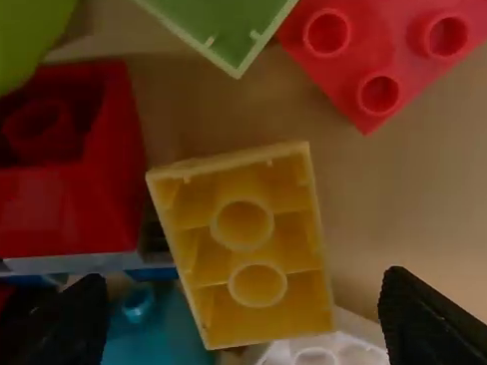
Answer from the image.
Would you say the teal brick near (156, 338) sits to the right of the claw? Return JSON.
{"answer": false}
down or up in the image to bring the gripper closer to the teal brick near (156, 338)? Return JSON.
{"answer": "down"}
